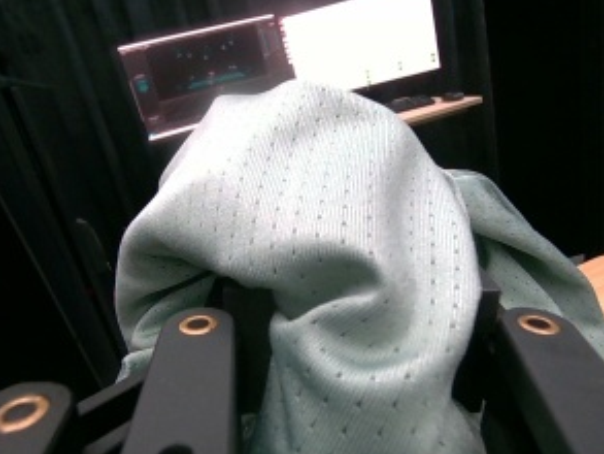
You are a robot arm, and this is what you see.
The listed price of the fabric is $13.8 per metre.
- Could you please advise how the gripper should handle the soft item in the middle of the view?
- Please pinch a raised fold gently and lift slowly so that it doesn't snag or slip.
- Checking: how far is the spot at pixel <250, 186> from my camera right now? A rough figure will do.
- 3 inches
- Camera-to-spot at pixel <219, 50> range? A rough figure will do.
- 65 inches
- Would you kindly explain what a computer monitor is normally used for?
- It is normally used to display text, images and video from a computer.
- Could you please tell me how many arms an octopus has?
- Eight arms
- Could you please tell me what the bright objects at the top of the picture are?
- They are two lit computer screens standing side by side.
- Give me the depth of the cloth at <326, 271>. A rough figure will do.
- 3 inches
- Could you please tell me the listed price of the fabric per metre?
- $13.8 per metre
